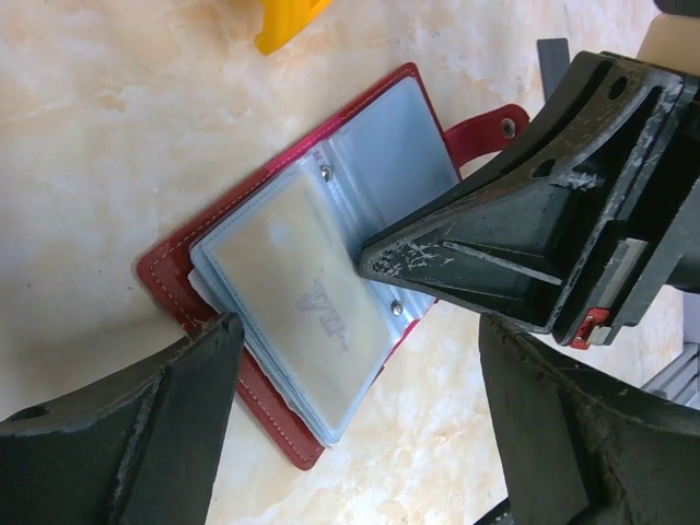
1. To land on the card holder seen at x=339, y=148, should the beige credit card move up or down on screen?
up
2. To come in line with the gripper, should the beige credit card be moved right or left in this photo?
right
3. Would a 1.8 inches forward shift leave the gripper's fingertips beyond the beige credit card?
Yes
